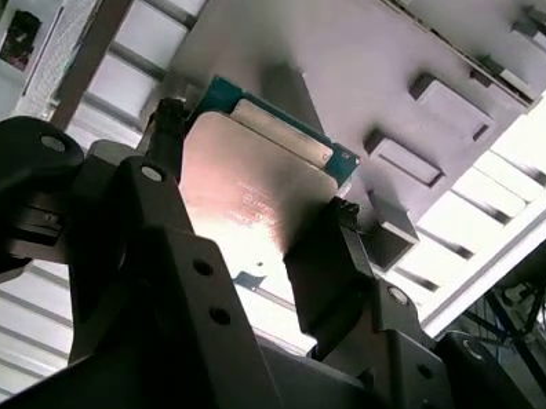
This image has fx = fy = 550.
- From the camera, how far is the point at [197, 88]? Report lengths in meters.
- Measured from the camera, the point at [197, 88] is 0.356 meters away.
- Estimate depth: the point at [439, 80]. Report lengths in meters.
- Measured from the camera, the point at [439, 80] is 0.365 meters away.
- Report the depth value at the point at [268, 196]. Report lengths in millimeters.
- The camera sees the point at [268, 196] at a depth of 148 millimeters.
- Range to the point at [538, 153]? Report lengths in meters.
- From where the picture was taken, the point at [538, 153] is about 0.418 meters away.
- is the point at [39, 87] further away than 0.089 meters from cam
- Yep
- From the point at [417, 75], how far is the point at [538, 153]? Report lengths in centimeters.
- The point at [417, 75] and the point at [538, 153] sit about 11.8 centimeters from each other.
